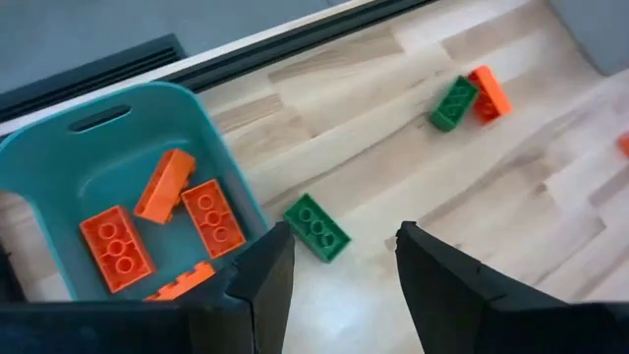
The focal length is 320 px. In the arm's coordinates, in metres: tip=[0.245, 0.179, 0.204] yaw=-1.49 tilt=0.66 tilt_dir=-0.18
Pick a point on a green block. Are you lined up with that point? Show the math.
Green block: pixel (316, 227)
Going straight down, the gripper lands at: (286, 259)
Offset right in the image ≈ 0.026 m
Offset up in the image ≈ 0.029 m
Image right, in the arm's axes = (cos(yaw), sin(yaw)) = (cos(-1.49), sin(-1.49)) = (0.081, -0.997)
Image up, in the arm's axes = (-sin(yaw), cos(yaw)) = (0.997, 0.081)
Move = offset right × image right + offset up × image up = 0.026 × (0.081, -0.997) + 0.029 × (0.997, 0.081) = (0.031, -0.024) m
Target = tip + move = (0.245, 0.179) + (0.031, -0.024) = (0.276, 0.155) m
Length of the move = √(0.031² + (-0.024)²) = 0.039 m
Lined up (within 0.02 m)? 0.039 ≥ 0.02, so no
